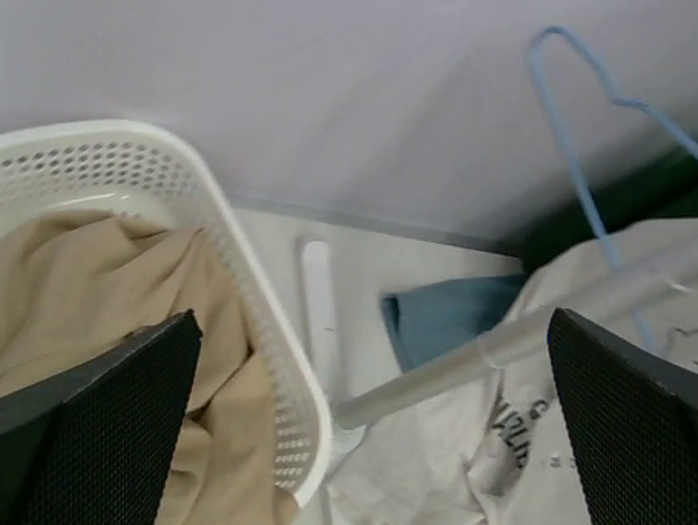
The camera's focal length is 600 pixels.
Which is closest to the camera between the spot at (349,181) and the spot at (117,321)?
=> the spot at (117,321)
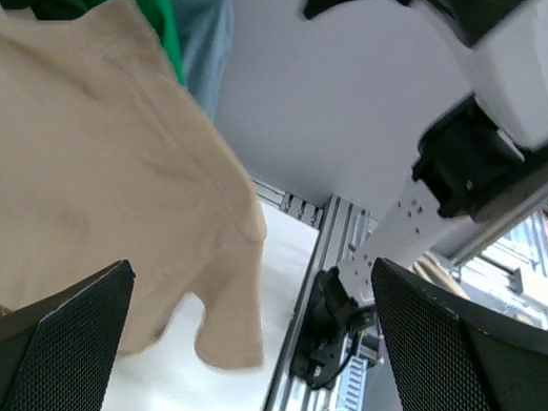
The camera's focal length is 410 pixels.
Which is closest to the camera between the spot at (210,165) and the spot at (377,70)?
=> the spot at (210,165)
